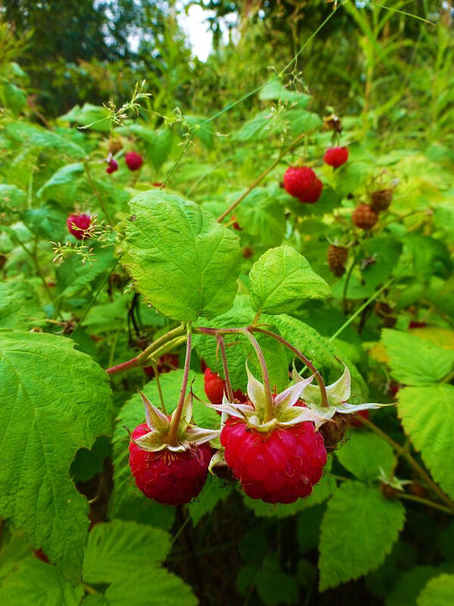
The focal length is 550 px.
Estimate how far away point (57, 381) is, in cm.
8.8
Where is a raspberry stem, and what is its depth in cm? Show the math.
Position in the image: (181, 395)
Opposite edges: (171, 445), (189, 323)
Size in pixels = sqrt((189 - 171)^2 + (445 - 323)^2) = 123 px
Real size: about 1.9 cm
Depth = focal length * real size / size in pixels = 550 * 1.9 / 123 = 8.5 cm
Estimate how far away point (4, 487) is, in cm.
7.9
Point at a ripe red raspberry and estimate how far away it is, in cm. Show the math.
Position in the image: (275, 460)
Opposite edges: (221, 443), (322, 470)
Size in pixels = sqrt((322 - 221)^2 + (470 - 443)^2) = 105 px
Real size: about 1.5 cm
Depth = focal length * real size / size in pixels = 550 * 1.5 / 105 = 7.9 cm
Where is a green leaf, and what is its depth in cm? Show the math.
Position in the image: (181, 257)
Opposite edges: (137, 196), (220, 311)
Size in pixels = sqrt((220 - 137)^2 + (311 - 196)^2) = 142 px
Real size: about 2.4 cm
Depth = focal length * real size / size in pixels = 550 * 2.4 / 142 = 9.3 cm
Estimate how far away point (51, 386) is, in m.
0.087
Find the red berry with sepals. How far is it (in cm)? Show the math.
Position in the image: (169, 455)
Opposite edges: (172, 504), (189, 393)
Size in pixels = sqrt((189 - 172)^2 + (504 - 393)^2) = 112 px
Real size: about 1.8 cm
Depth = focal length * real size / size in pixels = 550 * 1.8 / 112 = 8.8 cm
